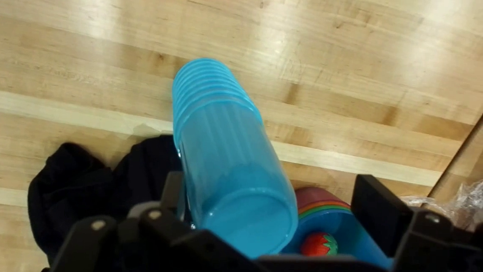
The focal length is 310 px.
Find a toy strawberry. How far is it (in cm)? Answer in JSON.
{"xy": [319, 244], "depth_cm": 41.6}
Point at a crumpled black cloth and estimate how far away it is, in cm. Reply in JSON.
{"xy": [78, 189], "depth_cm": 33.6}
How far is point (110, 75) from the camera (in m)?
0.34
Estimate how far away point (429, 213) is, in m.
0.12
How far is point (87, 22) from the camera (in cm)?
31.3
